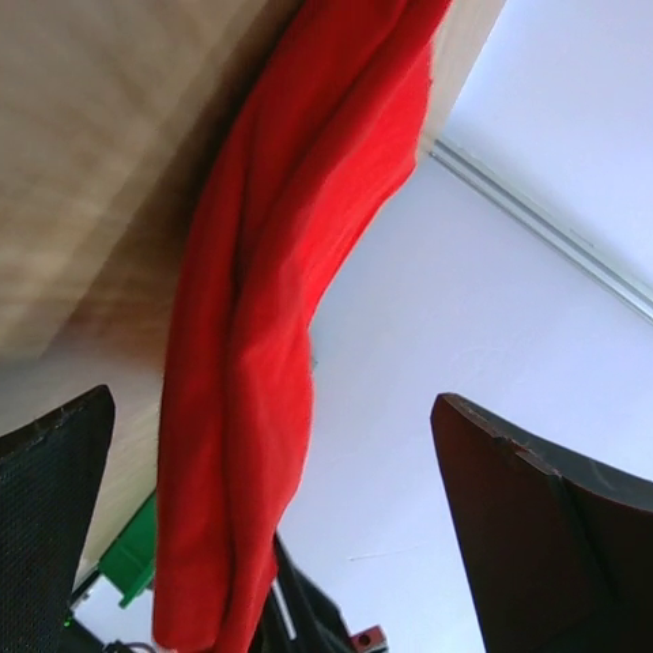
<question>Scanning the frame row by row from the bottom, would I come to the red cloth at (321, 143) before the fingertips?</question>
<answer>no</answer>
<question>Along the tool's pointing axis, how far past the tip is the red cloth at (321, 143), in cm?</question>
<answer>2.4</answer>
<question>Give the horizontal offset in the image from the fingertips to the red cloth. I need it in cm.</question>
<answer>right: 1.1</answer>
